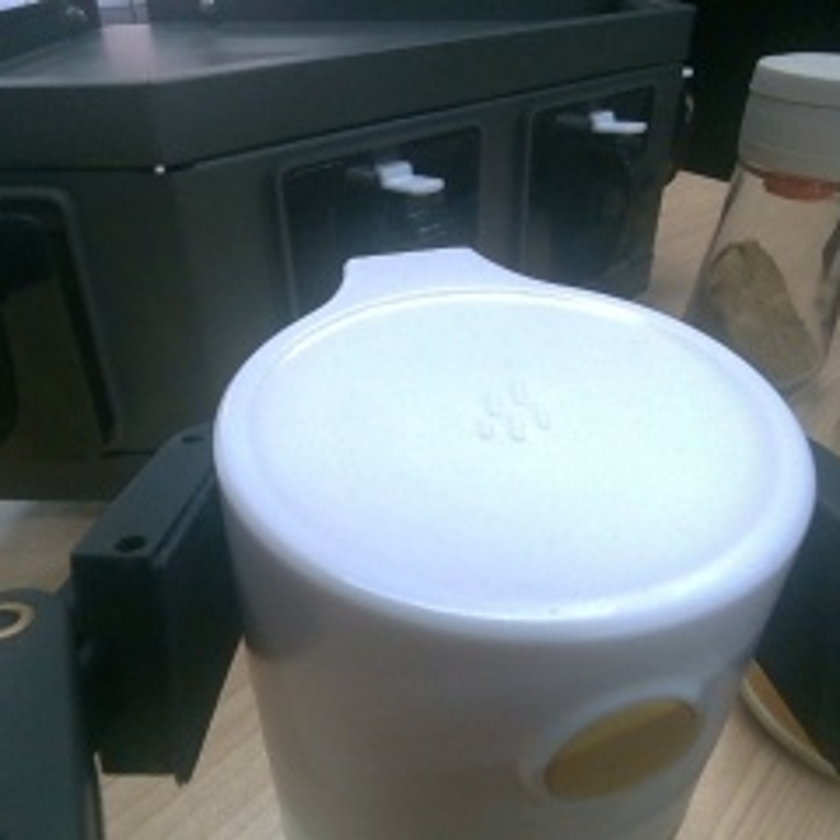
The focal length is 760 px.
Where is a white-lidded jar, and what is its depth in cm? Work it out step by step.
Position in the image: (516, 463)
Opposite edges: (232, 544), (796, 544)
Size in the image = 796 - 232 = 564 px
True size ≈ 5.0 cm
Distance from the camera = focal length * true size / size in the image = 760 * 5.0 / 564 = 6.7 cm
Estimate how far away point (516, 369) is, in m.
0.084
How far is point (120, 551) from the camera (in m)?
0.071
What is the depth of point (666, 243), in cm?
49.2
